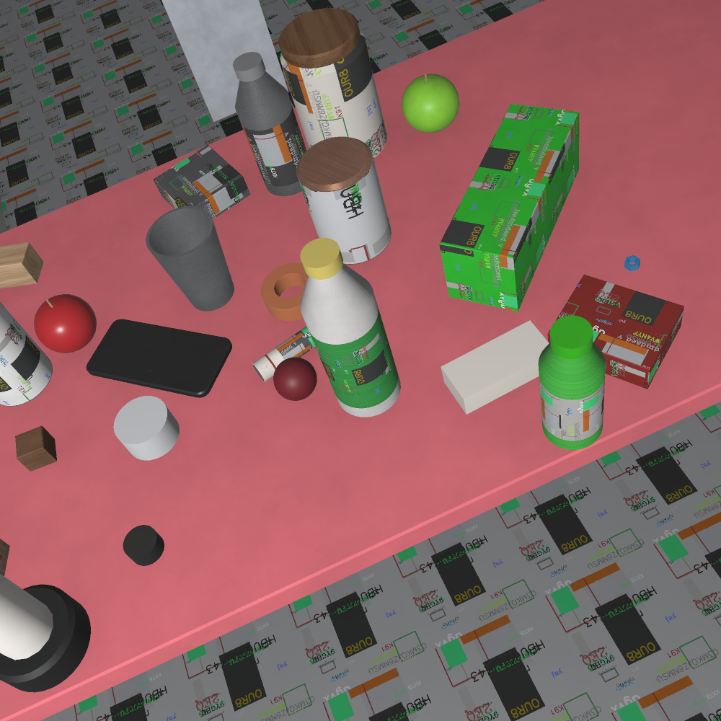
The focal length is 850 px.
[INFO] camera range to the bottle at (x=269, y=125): 87.1 cm.
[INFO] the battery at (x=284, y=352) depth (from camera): 79.4 cm.
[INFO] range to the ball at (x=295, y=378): 75.3 cm.
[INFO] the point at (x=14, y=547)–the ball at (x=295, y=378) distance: 29.1 cm.
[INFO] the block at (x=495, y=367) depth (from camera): 73.0 cm.
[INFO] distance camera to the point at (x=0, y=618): 60.5 cm.
